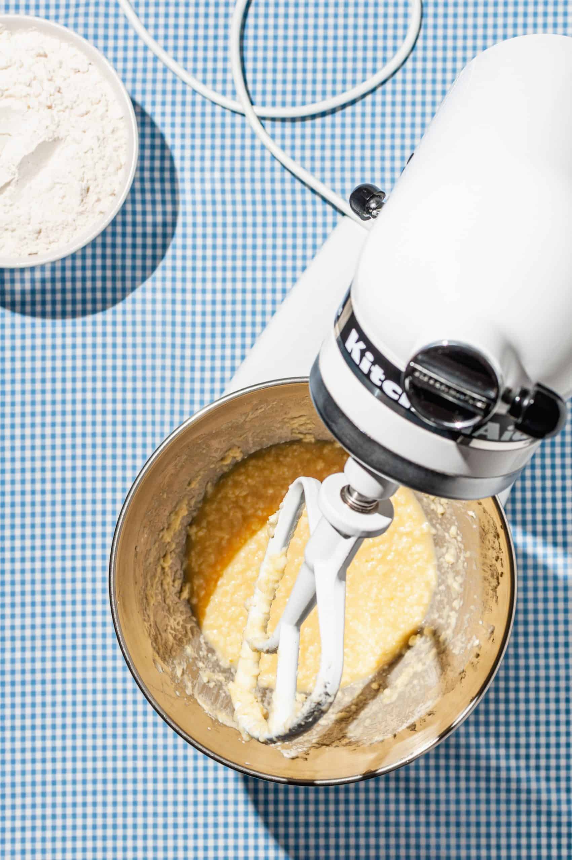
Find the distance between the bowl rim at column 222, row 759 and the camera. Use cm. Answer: 65.7cm.
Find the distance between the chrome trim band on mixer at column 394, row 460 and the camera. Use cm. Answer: 49.5cm.
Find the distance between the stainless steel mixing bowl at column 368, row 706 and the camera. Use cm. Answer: 75.0cm.
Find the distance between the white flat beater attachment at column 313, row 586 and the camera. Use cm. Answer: 58.4cm.
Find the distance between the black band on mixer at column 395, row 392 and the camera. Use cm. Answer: 48.2cm.
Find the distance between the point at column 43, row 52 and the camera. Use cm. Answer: 76.0cm.
